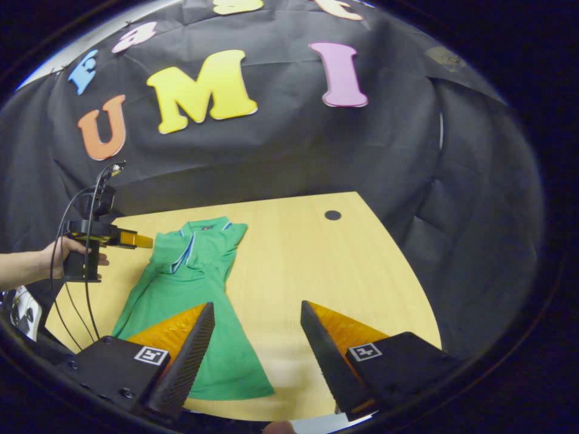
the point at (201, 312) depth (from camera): 11.2cm
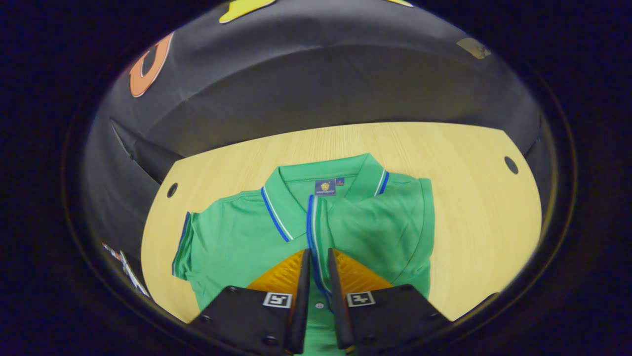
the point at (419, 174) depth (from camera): 19.4cm
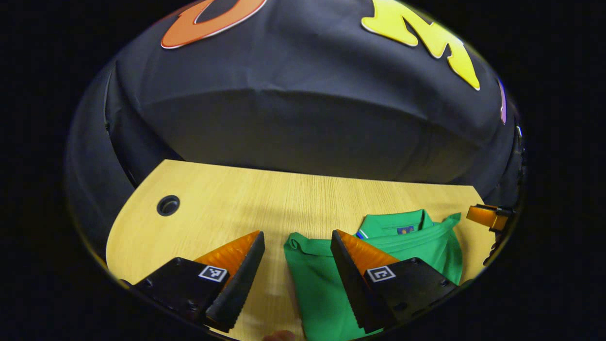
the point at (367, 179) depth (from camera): 33.0cm
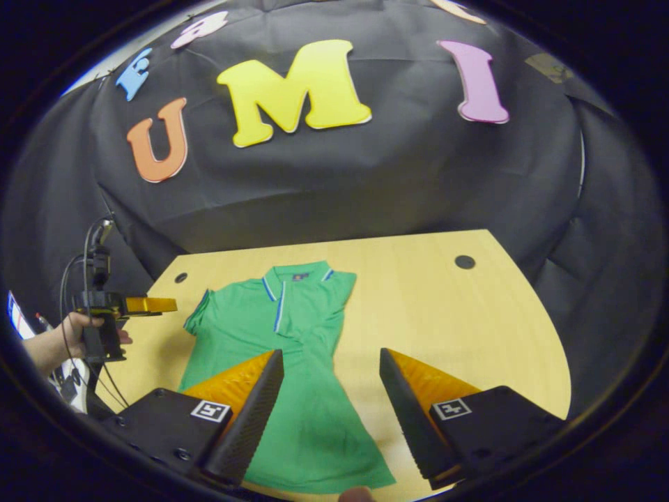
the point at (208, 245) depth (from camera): 71.3cm
